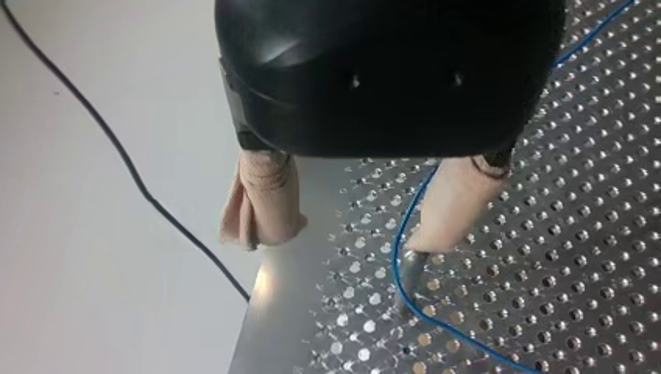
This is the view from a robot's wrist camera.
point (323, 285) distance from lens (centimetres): 36
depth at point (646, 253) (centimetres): 35
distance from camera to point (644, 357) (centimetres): 32
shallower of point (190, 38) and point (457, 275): point (457, 275)
